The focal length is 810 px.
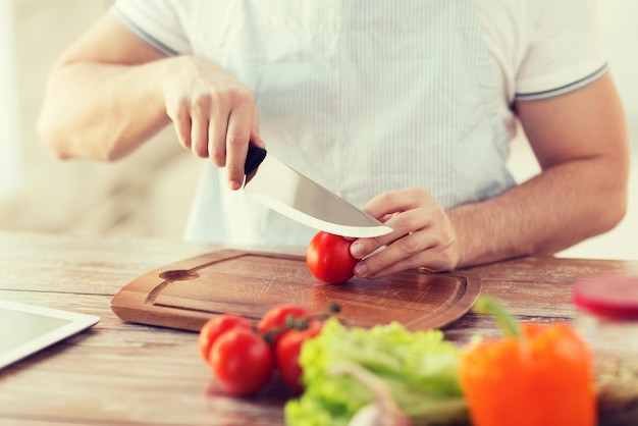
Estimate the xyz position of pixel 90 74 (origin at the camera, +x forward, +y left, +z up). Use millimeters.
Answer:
(1834, 516, 311)

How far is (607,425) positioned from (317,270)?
610mm

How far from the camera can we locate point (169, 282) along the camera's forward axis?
1.37m

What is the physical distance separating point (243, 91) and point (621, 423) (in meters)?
0.85

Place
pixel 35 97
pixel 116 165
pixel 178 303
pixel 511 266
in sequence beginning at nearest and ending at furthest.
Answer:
1. pixel 178 303
2. pixel 511 266
3. pixel 35 97
4. pixel 116 165

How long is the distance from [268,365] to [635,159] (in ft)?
10.0

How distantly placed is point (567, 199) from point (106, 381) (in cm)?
104

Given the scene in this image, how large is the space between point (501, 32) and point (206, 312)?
0.88 metres

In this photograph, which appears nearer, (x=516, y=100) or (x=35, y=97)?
(x=516, y=100)

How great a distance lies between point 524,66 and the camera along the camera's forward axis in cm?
172

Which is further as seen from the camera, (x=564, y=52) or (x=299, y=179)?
(x=564, y=52)

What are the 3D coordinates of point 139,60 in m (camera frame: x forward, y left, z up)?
(1.89, 0.42, 0.35)

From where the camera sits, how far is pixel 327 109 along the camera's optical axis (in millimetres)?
1717

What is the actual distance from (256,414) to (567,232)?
0.98m

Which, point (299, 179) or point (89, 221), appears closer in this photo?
point (299, 179)

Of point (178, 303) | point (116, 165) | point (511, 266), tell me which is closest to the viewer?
point (178, 303)

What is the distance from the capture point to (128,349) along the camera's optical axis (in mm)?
1116

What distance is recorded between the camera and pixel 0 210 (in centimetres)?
274

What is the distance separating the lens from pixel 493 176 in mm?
1759

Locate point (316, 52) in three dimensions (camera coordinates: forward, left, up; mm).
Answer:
(1715, 5, 338)

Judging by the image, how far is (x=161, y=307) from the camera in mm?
1228

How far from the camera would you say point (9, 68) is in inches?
114

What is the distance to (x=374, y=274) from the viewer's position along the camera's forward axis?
1377 mm
